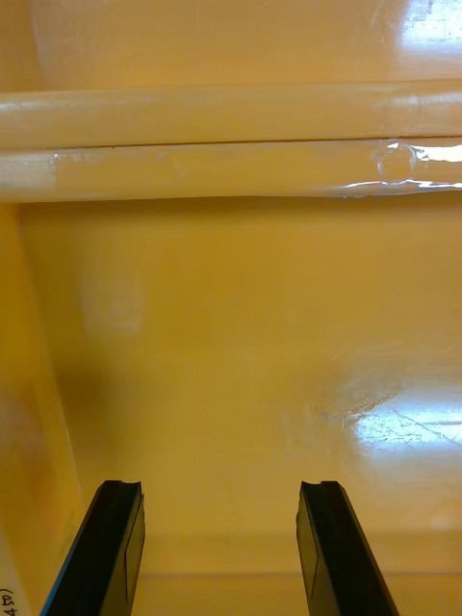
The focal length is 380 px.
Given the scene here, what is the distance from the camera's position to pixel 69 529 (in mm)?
234

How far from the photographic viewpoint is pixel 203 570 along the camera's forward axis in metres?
0.272

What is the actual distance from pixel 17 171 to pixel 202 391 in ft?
0.480

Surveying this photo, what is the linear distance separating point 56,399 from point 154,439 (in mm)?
62

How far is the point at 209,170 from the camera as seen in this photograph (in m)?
0.114

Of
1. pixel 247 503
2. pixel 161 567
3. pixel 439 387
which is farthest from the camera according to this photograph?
pixel 161 567

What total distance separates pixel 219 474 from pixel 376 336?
129 millimetres

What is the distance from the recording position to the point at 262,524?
256 mm

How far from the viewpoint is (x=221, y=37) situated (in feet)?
0.512

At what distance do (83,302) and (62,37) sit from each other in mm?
118

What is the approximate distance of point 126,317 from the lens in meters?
0.202

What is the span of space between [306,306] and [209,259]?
2.23 inches

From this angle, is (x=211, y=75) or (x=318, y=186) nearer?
(x=318, y=186)

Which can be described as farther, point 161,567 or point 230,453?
point 161,567

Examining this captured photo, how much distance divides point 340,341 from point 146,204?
12.4cm

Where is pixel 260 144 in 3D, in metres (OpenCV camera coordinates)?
(0.011, -0.048, 0.112)

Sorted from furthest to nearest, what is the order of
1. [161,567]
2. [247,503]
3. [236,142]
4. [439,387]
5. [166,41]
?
[161,567]
[247,503]
[439,387]
[166,41]
[236,142]

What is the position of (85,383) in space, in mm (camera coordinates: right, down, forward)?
(-79, 44, 217)

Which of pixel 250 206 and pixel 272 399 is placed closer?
pixel 250 206

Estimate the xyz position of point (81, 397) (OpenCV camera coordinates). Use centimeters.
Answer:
(-8.2, 5.2, 22.1)

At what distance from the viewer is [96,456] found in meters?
0.236

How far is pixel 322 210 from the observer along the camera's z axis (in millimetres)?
182

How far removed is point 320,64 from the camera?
0.524ft
